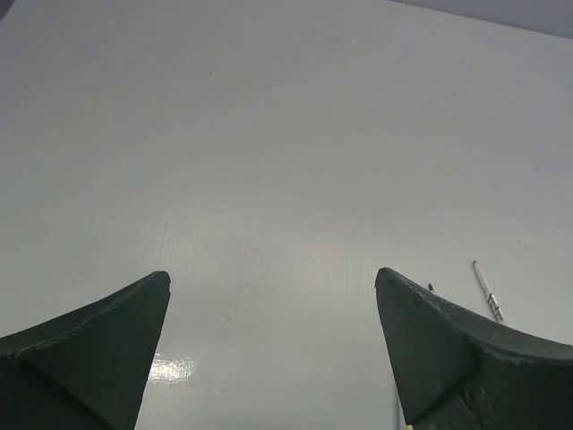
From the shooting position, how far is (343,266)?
0.32 meters

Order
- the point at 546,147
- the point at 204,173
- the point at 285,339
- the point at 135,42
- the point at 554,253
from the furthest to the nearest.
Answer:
the point at 546,147 > the point at 135,42 > the point at 554,253 > the point at 204,173 > the point at 285,339

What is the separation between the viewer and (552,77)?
1.628ft

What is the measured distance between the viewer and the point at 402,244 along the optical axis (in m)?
0.34

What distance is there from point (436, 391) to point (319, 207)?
254mm

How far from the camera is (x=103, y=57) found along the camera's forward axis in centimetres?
37.5

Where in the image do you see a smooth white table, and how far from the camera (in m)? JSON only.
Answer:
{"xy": [269, 134], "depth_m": 0.366}

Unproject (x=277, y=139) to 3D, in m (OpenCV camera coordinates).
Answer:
(-0.014, -0.082, 0.365)

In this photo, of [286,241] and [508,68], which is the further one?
[508,68]

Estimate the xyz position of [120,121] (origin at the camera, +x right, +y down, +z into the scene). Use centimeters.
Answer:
(-17.0, -9.6, 34.3)

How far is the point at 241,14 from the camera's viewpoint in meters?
0.44

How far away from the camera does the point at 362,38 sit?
18.23 inches

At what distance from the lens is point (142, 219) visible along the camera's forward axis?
0.996 ft

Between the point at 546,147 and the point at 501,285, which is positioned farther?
the point at 546,147

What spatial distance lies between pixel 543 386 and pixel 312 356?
240mm

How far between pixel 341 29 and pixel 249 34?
0.13 meters

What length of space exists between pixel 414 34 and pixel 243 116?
11.54 inches

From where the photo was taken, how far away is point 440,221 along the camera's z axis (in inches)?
13.94
